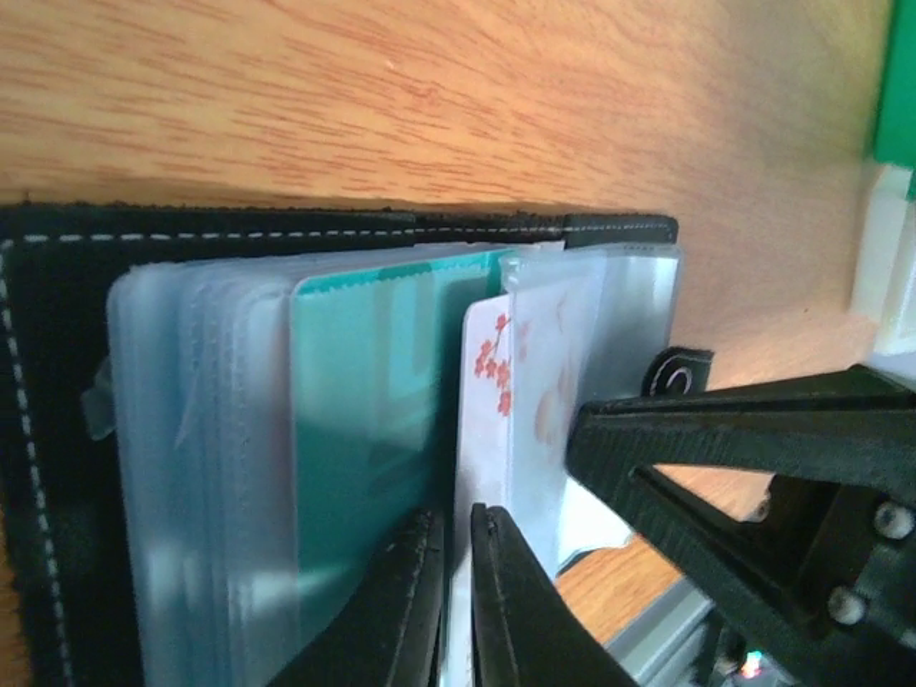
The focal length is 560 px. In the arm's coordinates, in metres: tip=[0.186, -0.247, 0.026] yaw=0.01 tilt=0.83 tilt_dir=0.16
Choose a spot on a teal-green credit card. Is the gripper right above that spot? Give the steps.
Teal-green credit card: at (377, 332)
Where the gripper would land: (448, 532)
Gap right in the image ≈ -0.013 m
Gap up in the image ≈ 0.039 m
Image right, in the arm's axes = (cos(yaw), sin(yaw)) = (cos(0.01), sin(0.01)) = (1.000, 0.010)
Image up, in the arm's axes = (-sin(yaw), cos(yaw)) = (-0.010, 1.000)
Move = gap right × image right + gap up × image up = -0.013 × (1.000, 0.010) + 0.039 × (-0.010, 1.000) = (-0.013, 0.039) m
New position = tip + move = (0.186, -0.247) + (-0.013, 0.039) = (0.173, -0.208) m
Distance to move = √((-0.013)² + 0.039²) = 0.041 m
Lined up (within 0.02 m)? 0.041 ≥ 0.02, so no
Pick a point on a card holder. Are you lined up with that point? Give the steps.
Card holder: at (65, 254)
Where the gripper would land: (448, 532)
Gap right in the image ≈ -0.043 m
Gap up in the image ≈ 0.052 m
Image right, in the arm's axes = (cos(yaw), sin(yaw)) = (cos(0.01), sin(0.01)) = (1.000, 0.010)
Image up, in the arm's axes = (-sin(yaw), cos(yaw)) = (-0.010, 1.000)
Move = gap right × image right + gap up × image up = -0.043 × (1.000, 0.010) + 0.052 × (-0.010, 1.000) = (-0.044, 0.052) m
New position = tip + move = (0.186, -0.247) + (-0.044, 0.052) = (0.142, -0.195) m
Distance to move = √((-0.044)² + 0.052²) = 0.068 m
Lined up (within 0.02 m)? 0.068 ≥ 0.02, so no
